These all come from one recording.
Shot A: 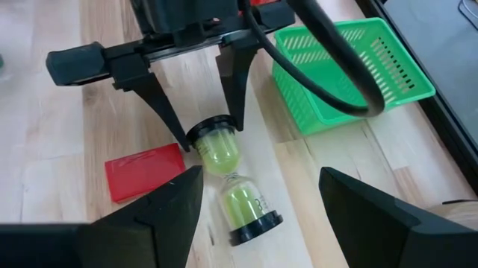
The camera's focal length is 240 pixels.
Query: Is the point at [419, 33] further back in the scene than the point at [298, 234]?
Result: yes
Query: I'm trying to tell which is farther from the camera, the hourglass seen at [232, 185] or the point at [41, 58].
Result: the point at [41, 58]
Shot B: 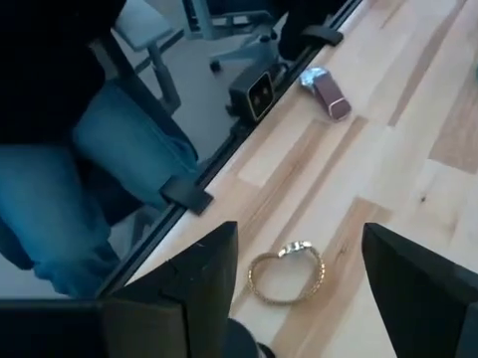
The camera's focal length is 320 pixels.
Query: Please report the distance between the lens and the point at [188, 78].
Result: about 160.5 cm
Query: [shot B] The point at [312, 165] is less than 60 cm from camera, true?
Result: yes
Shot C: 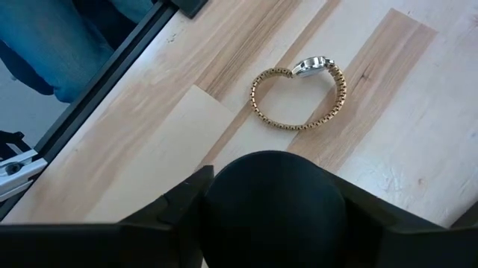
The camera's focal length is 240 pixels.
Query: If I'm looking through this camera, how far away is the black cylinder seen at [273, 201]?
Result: about 6.9 cm
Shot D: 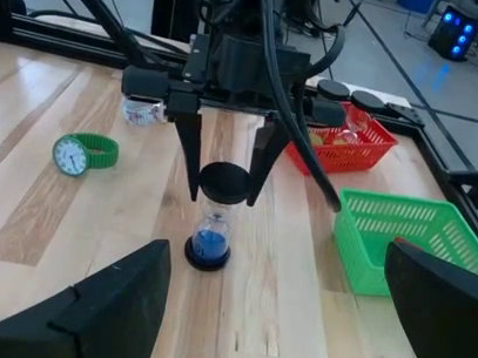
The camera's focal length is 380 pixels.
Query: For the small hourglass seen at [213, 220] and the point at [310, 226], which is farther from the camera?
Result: the point at [310, 226]
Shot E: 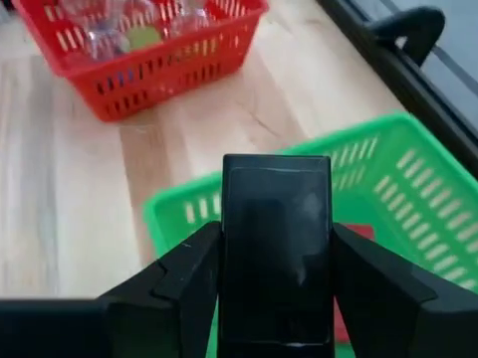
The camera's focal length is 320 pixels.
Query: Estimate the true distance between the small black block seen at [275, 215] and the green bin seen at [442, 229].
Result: about 12.3 cm
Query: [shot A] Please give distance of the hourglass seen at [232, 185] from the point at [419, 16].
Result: about 268.2 cm
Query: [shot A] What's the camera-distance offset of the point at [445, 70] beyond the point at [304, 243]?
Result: about 164.6 cm
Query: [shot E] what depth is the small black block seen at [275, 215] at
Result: about 9.9 cm
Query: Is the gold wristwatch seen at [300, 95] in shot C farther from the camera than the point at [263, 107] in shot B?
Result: no
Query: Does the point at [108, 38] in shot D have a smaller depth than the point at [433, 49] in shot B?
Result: no
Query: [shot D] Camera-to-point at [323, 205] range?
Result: about 49.0 cm
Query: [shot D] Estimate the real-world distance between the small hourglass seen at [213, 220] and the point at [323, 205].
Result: about 18.9 cm
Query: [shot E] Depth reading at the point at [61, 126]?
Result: about 23.9 cm
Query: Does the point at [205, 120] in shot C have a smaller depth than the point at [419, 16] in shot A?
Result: yes
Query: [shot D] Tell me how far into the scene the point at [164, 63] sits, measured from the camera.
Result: about 65.4 cm
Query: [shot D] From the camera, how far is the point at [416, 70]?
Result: about 387.2 cm
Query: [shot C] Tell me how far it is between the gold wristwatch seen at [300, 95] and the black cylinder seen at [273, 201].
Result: about 12.6 cm
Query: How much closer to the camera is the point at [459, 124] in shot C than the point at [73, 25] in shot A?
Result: 10.2 cm
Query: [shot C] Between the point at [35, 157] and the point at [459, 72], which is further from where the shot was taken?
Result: the point at [35, 157]
